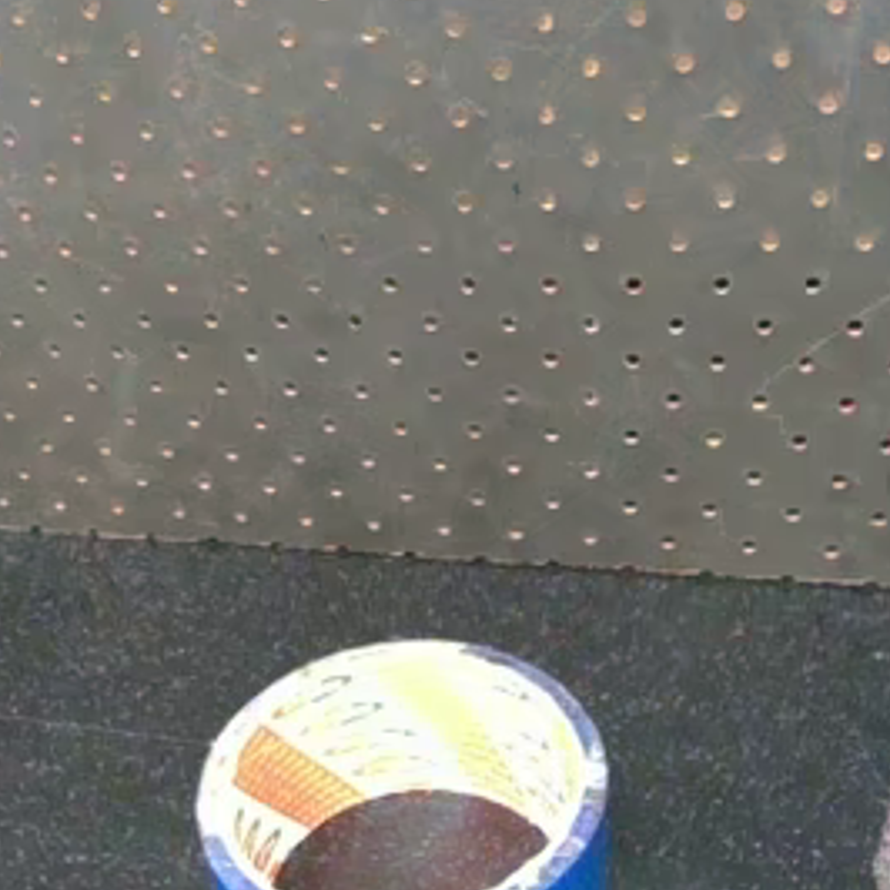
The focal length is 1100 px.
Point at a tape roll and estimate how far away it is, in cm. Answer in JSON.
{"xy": [413, 721], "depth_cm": 28.6}
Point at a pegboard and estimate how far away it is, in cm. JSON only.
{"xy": [804, 219], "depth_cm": 32.4}
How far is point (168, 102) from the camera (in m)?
0.36
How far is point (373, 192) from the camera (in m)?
0.36
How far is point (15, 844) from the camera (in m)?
0.32
